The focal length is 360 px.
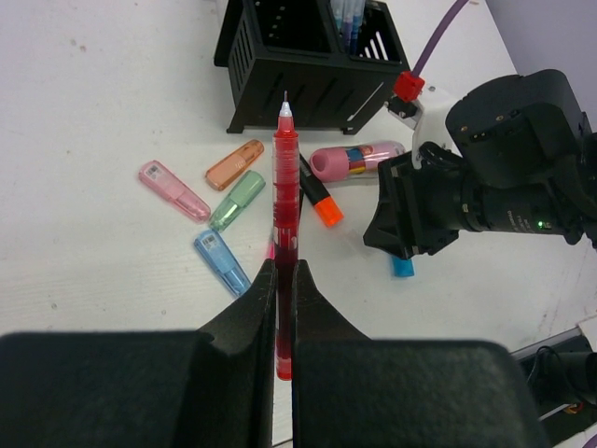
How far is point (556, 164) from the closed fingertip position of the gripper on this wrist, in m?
0.197

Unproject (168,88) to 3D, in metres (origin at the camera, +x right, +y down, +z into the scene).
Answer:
(-0.163, -0.166, 0.432)

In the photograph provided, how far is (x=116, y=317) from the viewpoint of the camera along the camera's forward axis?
33.6cm

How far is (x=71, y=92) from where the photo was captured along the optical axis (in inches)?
15.21

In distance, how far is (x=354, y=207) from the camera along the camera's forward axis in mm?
481

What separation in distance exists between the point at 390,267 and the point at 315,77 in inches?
9.83

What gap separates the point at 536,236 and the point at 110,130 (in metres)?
0.651

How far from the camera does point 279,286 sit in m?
0.139

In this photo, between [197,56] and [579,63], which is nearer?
[197,56]

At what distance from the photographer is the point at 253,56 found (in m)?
0.337

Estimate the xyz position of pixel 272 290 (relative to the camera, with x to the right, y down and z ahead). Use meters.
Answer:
(-0.011, 0.022, 0.123)

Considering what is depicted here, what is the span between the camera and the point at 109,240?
355mm

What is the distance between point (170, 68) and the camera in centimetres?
44.2

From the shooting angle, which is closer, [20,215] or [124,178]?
[20,215]

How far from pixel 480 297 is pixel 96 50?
58.5 centimetres

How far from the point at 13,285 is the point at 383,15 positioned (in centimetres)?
47.4

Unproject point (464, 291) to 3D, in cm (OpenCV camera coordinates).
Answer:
(22.4, 9.1, 50.8)

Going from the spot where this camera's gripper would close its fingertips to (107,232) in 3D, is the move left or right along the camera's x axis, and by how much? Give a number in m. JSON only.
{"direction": "left", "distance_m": 0.186}

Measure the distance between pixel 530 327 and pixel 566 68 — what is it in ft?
1.737

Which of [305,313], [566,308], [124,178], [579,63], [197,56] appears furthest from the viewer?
[579,63]

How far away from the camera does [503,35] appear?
819 mm

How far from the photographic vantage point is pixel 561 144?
0.219 m

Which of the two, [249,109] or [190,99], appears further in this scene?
[190,99]

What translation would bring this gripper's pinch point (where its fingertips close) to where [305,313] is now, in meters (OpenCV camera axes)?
(0.008, -0.002, -0.055)

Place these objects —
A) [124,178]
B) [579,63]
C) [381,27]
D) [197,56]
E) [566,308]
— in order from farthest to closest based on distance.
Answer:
[579,63] > [566,308] > [197,56] > [381,27] > [124,178]

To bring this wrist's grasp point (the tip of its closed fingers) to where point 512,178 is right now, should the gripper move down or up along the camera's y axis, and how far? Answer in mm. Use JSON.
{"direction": "up", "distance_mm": 57}

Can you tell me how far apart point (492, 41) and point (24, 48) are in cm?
81.3
